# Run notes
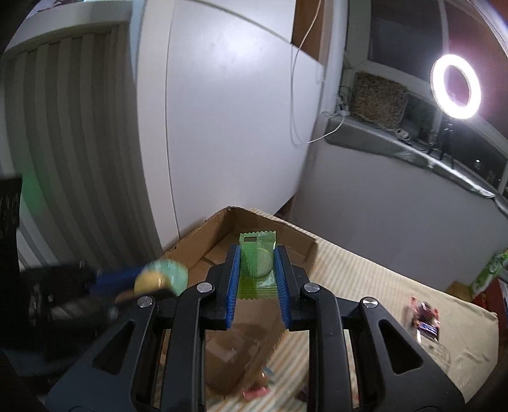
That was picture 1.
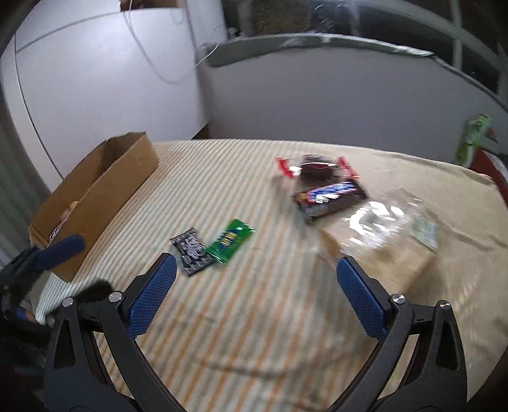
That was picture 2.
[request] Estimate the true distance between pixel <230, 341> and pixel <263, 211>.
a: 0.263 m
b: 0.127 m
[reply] b
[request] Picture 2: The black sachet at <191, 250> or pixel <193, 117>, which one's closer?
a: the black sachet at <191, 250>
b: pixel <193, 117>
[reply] a
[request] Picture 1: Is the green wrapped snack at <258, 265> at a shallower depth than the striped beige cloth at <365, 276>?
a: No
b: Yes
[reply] b
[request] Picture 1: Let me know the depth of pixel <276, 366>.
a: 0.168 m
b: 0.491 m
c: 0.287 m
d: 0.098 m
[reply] a
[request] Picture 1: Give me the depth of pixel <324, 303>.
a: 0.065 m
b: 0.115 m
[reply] a
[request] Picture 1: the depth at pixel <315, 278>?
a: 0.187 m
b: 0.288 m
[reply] b
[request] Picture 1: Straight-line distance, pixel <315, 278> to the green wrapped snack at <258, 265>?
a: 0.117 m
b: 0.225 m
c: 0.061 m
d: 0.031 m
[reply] b
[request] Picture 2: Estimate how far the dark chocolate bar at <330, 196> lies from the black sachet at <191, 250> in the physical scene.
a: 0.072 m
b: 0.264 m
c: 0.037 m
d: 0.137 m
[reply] d
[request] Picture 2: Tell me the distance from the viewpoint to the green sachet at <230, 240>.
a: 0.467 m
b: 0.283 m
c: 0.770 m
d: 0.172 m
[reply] d
